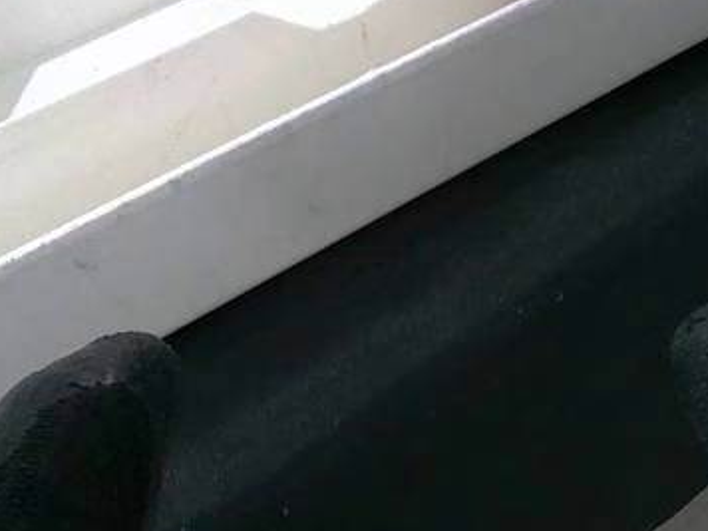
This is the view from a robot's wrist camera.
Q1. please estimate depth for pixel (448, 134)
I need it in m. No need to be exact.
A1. 0.18 m

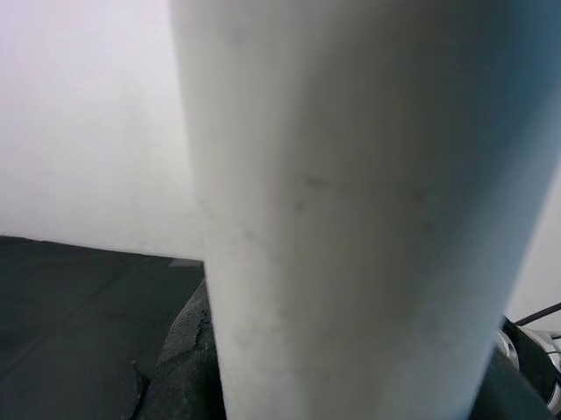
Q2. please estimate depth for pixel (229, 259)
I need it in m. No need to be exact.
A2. 0.05 m

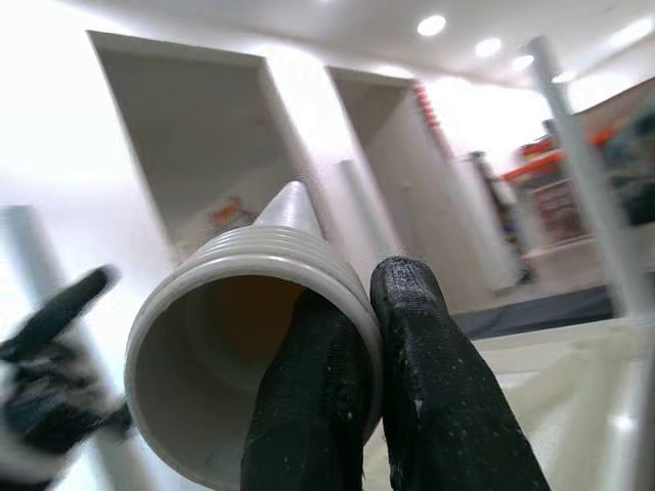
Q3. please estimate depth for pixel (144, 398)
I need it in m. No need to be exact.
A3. 0.07 m

